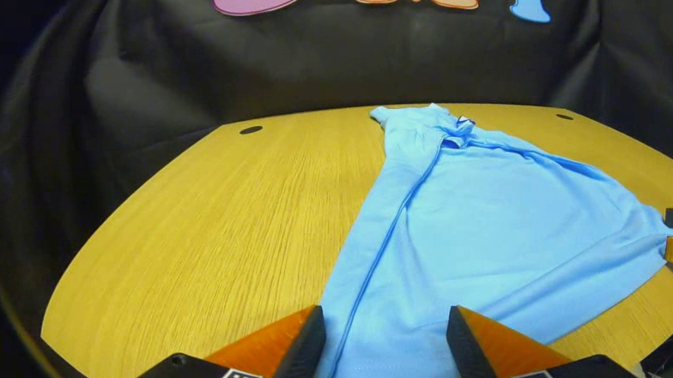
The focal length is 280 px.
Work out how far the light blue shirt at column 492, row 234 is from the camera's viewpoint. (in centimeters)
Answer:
Maybe 19.4 centimeters.
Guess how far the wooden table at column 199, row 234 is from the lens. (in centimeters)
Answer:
25.8 centimeters.
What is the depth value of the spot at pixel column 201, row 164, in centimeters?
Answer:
It's 46.6 centimeters away.
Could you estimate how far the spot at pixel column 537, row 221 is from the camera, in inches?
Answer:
The camera is 7.6 inches from the spot at pixel column 537, row 221.
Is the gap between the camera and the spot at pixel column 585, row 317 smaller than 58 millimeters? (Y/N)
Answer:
N.
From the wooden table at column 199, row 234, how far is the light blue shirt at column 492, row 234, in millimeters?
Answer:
It's about 278 millimeters.
